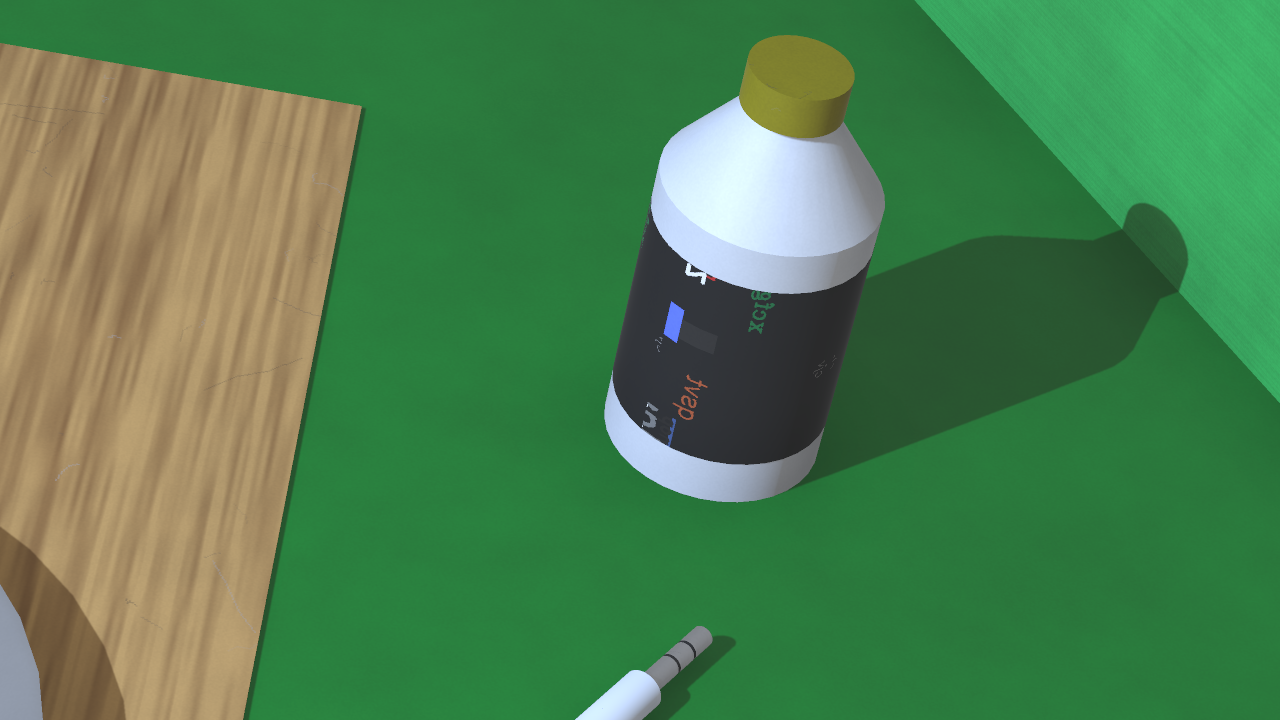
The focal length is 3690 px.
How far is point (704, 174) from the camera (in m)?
1.02
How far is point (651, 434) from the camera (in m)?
1.07
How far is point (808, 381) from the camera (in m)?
1.06
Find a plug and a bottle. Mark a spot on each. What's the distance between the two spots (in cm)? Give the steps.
Plug: at (647, 684), depth ≈ 99.9 cm
Bottle: at (747, 283), depth ≈ 102.6 cm
Gap across the image ≈ 11.3 cm
Depth gap = 102.6 − 99.9 = 2.7 cm
Total distance = √(gap across the image² + depth gap²) = √(11.3² + 2.7²) = 11.6 cm
